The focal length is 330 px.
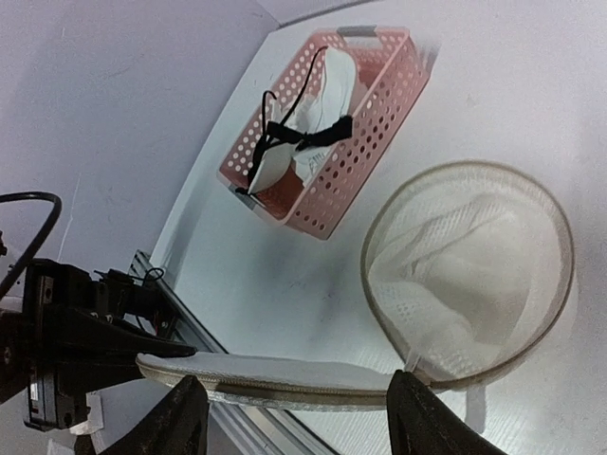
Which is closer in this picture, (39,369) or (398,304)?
(39,369)

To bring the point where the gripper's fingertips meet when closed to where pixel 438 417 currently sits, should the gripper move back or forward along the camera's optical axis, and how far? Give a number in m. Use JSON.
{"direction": "back", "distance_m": 0.029}

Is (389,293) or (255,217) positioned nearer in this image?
(389,293)

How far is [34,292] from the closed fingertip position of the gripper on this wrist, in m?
0.157

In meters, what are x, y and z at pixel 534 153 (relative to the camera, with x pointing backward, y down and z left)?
(-0.264, -0.076, -0.240)

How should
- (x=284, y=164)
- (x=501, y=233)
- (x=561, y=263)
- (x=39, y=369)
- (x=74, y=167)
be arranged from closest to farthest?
1. (x=39, y=369)
2. (x=561, y=263)
3. (x=501, y=233)
4. (x=284, y=164)
5. (x=74, y=167)

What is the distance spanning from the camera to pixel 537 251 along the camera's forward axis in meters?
0.237

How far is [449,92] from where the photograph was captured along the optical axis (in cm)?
35.8

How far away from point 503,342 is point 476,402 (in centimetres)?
5.7

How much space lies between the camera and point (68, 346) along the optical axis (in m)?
0.135

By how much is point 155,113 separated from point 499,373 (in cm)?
79.6

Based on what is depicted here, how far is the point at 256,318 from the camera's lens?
0.442 meters

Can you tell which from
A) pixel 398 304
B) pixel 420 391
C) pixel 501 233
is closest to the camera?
pixel 420 391

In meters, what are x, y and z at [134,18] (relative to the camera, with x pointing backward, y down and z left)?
(-0.582, -0.487, 0.377)

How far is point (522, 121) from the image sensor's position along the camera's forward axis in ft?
0.925

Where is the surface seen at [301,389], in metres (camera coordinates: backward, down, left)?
(-0.122, 0.065, -0.002)

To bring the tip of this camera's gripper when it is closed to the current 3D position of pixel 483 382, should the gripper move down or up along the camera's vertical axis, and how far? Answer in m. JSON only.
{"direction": "down", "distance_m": 0.083}

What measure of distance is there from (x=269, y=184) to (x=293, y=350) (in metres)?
0.219

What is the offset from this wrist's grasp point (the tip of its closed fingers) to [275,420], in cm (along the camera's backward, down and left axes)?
(-25.1, 17.9, 2.6)

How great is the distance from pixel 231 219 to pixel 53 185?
0.429 meters

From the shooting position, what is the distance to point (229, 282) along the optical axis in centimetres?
51.0

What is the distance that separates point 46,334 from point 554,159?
0.424 metres

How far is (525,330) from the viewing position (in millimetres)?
222

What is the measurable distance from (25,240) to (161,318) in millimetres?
379

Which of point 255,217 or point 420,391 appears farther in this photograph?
point 255,217

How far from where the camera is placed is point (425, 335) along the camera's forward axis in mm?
283

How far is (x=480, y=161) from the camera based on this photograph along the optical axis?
30.4 centimetres
